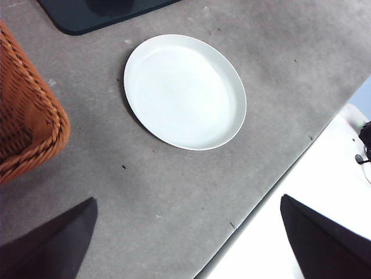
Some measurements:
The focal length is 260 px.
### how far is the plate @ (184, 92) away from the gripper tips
approximately 11.3 inches

